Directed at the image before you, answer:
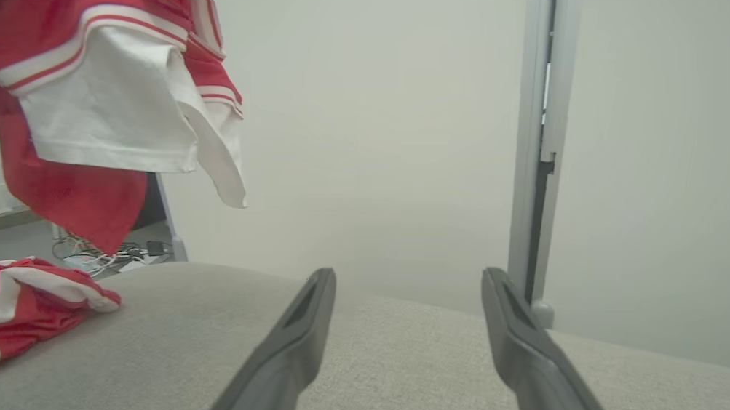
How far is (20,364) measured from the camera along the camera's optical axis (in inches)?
12.79

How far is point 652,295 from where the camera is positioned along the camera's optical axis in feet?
1.639

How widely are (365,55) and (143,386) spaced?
1.979 feet

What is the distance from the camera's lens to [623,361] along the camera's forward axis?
0.273 meters

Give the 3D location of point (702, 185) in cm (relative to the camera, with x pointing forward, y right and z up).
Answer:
(44.4, 45.9, 2.9)

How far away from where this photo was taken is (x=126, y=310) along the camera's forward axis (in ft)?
1.372

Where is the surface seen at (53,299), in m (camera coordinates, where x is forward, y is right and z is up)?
(0.366, -0.305, -0.093)

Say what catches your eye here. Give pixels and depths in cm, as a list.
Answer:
- table (408, 361): 28.2 cm
- grey post (549, 137): 55.0 cm
- garment (103, 100): 28.6 cm

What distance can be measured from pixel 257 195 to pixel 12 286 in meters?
0.572

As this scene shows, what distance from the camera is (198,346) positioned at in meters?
0.330

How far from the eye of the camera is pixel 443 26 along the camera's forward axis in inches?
23.84

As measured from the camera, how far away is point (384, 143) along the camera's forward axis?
705 mm

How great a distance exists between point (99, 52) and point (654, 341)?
2.485 ft

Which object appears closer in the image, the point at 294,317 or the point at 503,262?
the point at 294,317

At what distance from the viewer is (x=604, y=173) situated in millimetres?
509

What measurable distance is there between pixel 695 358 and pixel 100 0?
2.667ft

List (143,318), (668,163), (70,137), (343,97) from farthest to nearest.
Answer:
(343,97)
(668,163)
(143,318)
(70,137)

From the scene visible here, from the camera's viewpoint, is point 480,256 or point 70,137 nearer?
point 70,137
